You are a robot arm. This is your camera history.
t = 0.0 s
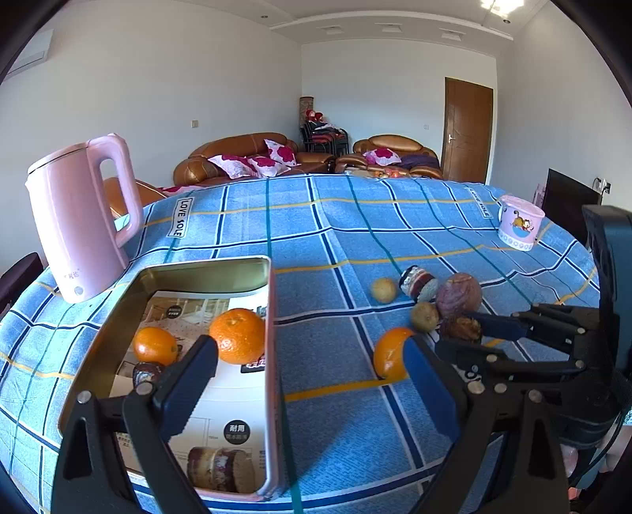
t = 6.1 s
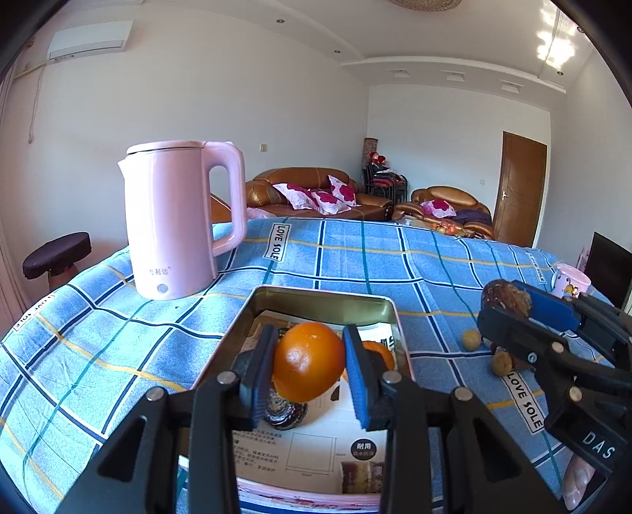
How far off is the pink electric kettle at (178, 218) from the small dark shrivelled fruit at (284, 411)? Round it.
0.26 m

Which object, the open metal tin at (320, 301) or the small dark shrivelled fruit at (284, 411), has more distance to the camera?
The open metal tin

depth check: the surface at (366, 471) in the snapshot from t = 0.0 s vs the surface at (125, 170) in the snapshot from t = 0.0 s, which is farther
The surface at (125, 170) in the snapshot from t = 0.0 s

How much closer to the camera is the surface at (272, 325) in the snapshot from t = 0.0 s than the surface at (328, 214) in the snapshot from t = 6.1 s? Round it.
2.29 m

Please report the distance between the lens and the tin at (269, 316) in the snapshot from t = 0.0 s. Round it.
0.16 m

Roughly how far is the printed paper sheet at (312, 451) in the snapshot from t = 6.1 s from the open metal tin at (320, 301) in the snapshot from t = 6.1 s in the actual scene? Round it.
0.16 m

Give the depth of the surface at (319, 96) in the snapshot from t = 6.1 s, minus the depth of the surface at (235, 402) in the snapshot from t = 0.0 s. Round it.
2.73 m

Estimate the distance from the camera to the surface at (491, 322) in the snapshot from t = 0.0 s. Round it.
0.14 m

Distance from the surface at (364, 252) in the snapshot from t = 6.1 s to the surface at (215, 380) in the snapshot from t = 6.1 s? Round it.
0.38 m

